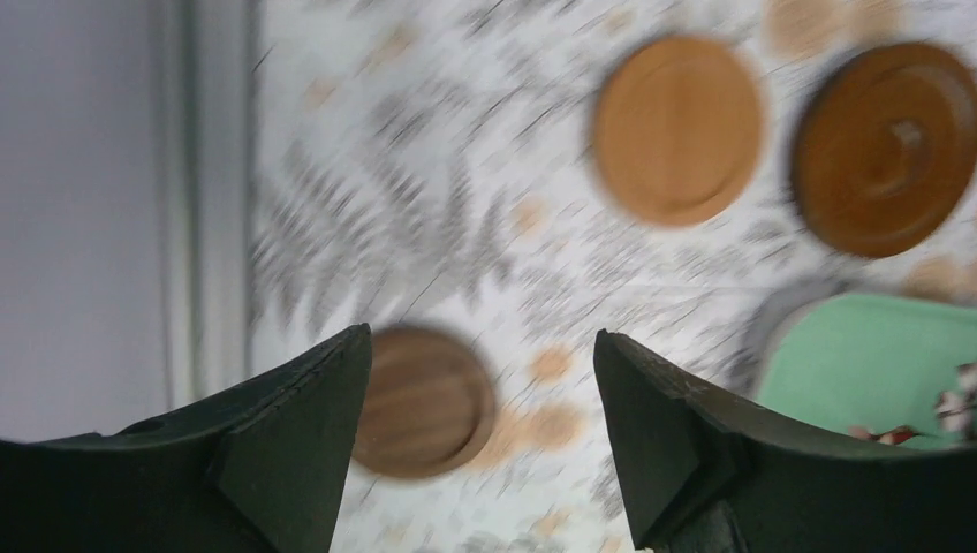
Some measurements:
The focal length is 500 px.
How far away does the dark brown coaster at [886, 137] sit from the point where this was shot?
1: 5.7 cm
2: 25.5 cm
3: 12.1 cm
4: 2.7 cm
2
To center the gripper on the dark brown coaster at [886, 137], go left or right?
1: left
2: right
2
